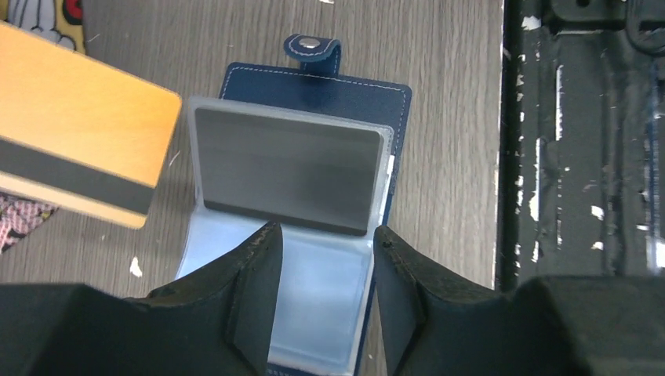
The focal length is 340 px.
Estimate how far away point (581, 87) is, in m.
0.17
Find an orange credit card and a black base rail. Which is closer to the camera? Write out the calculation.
Orange credit card: at (79, 150), depth ≈ 10.8 cm
Black base rail: at (581, 157), depth ≈ 16.8 cm
Compare the depths: 10.8 < 16.8
Closer to the camera: orange credit card
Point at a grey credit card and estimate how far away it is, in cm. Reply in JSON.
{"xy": [286, 168], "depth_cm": 16.5}
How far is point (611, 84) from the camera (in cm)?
17.0
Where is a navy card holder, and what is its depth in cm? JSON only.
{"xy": [314, 87], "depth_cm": 18.7}
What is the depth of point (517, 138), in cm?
17.4
